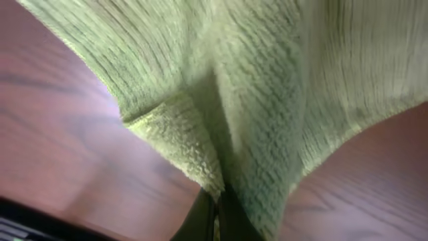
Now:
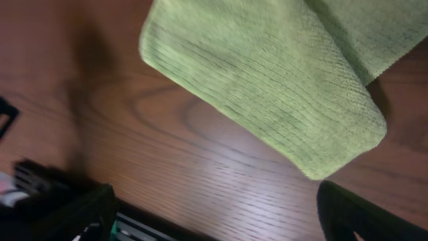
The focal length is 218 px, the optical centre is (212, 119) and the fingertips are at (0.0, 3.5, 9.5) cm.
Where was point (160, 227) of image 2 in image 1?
[29, 220]
